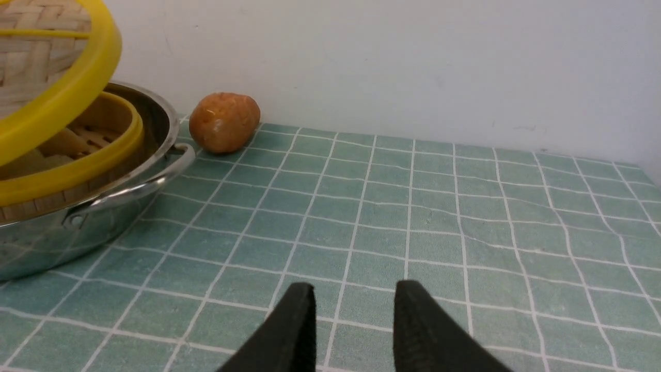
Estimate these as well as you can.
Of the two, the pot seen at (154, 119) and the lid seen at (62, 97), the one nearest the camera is the lid.
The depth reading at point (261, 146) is 56.7 cm.
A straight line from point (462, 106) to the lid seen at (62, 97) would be 42.4 cm long.
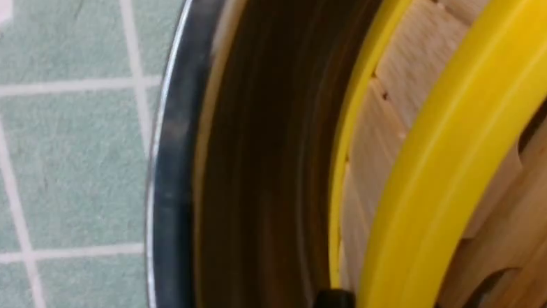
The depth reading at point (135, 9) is 18.2 cm.
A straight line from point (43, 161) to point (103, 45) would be 3.8 cm long.
